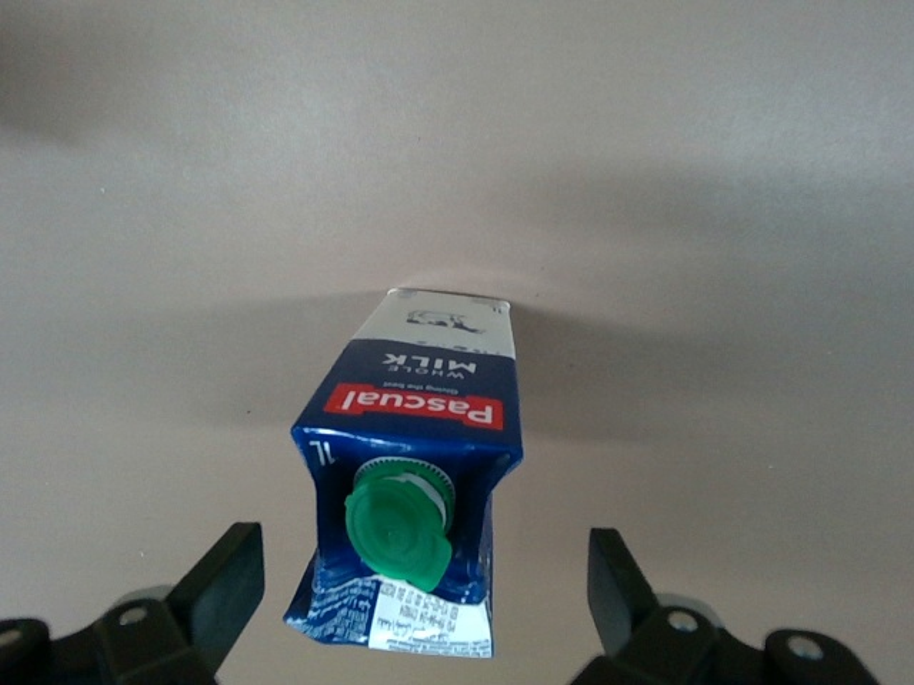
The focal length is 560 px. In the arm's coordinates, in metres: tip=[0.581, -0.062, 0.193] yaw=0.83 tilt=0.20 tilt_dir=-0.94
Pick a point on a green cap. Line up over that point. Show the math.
Green cap: pixel (402, 500)
Going straight down, the gripper lands at: (426, 557)
Gap right in the picture ≈ -0.005 m
Gap up in the picture ≈ 0.024 m
Picture right, in the arm's axes = (cos(yaw), sin(yaw)) = (cos(0.83), sin(0.83)) = (0.675, 0.738)
Picture up, in the arm's axes = (-sin(yaw), cos(yaw)) = (-0.738, 0.675)
Move = gap right · picture right + gap up · picture up = -0.005 · (0.675, 0.738) + 0.024 · (-0.738, 0.675) = (-0.021, 0.013) m
Goal = tip + move = (0.581, -0.062) + (-0.021, 0.013) = (0.560, -0.049) m
Distance to move = √((-0.021)² + 0.013²) = 0.025 m
Lined up before the move (within 0.02 m)? 0.025 ≥ 0.02, so no
